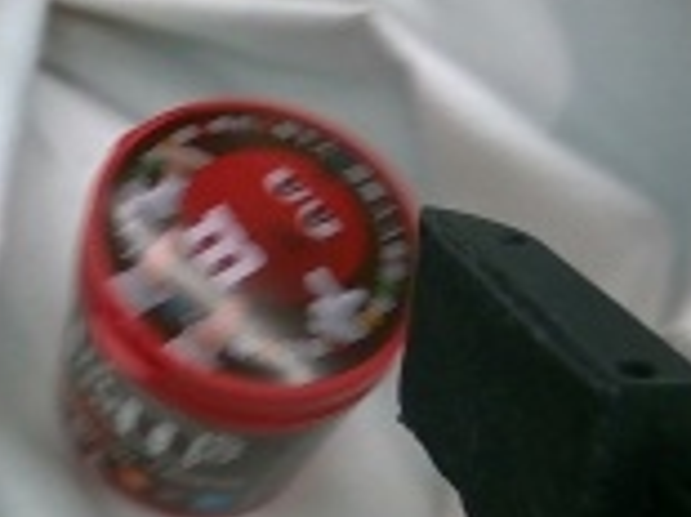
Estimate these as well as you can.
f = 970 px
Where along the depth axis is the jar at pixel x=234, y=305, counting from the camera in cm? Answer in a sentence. The depth is 16.8 cm.
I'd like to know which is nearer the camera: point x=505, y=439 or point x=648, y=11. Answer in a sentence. Point x=505, y=439 is closer.
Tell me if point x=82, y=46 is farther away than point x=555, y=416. Yes.
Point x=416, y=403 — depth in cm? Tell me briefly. Estimated at 10.7 cm.
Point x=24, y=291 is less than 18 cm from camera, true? No.
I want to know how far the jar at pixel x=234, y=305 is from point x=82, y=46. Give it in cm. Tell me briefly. Roughly 12.9 cm.
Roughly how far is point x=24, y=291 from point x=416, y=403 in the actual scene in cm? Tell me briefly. Looks like 15.5 cm.
